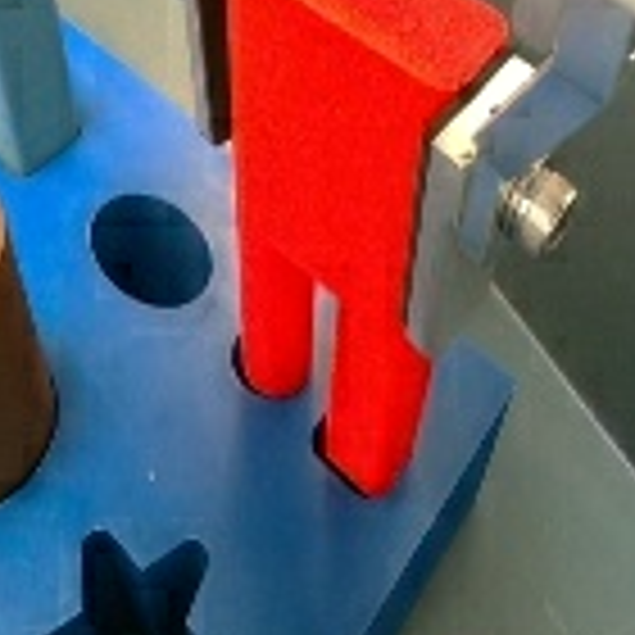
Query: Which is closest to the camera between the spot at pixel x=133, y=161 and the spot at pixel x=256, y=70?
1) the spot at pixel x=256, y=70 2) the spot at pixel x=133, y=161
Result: 1
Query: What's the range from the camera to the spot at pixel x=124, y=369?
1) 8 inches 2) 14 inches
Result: 1
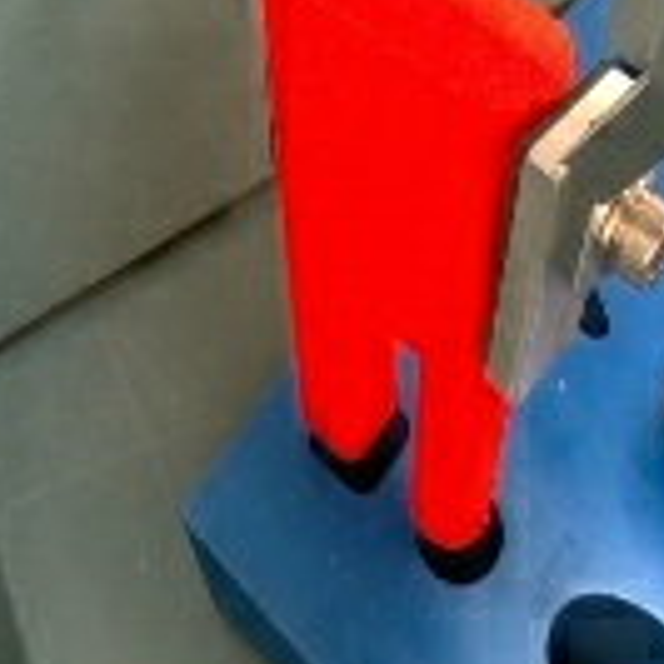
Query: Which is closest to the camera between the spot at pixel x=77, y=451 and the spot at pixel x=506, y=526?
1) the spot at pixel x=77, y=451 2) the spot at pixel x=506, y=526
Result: 2
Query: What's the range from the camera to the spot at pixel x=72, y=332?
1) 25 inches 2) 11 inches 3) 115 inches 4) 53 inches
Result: 2
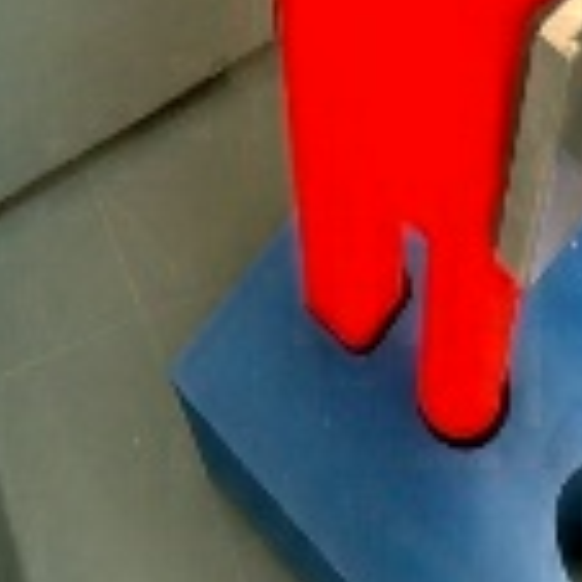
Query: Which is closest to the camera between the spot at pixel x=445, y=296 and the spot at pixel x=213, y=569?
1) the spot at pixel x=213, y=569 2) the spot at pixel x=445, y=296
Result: 2
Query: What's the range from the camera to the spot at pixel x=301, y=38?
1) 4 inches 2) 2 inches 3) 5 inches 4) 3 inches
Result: 3
